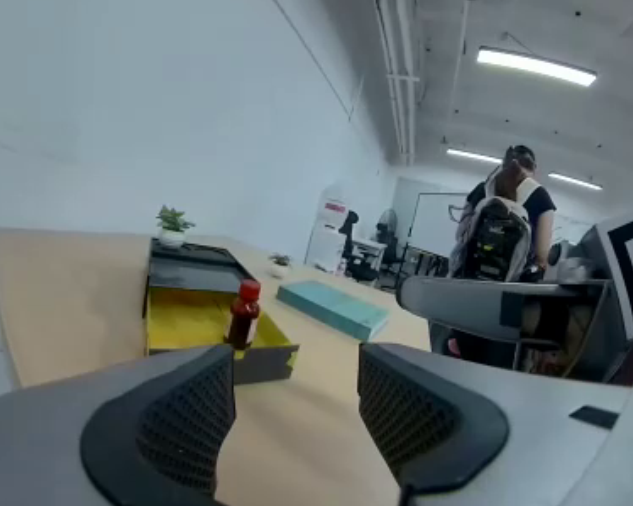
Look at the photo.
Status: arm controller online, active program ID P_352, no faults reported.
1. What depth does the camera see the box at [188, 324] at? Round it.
Roughly 40 centimeters
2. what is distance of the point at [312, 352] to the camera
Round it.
Roughly 45 centimeters
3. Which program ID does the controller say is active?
The active program ID is P_352.
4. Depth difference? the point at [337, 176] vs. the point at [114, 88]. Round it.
Roughly 218 centimeters
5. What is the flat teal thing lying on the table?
It looks like a book or a flat box
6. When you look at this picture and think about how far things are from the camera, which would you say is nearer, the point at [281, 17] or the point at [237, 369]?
The point at [237, 369]
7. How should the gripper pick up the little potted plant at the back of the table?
Gently by the pot, keeping it upright
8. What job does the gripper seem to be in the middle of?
Probably picking up or placing a small bottle at the open box
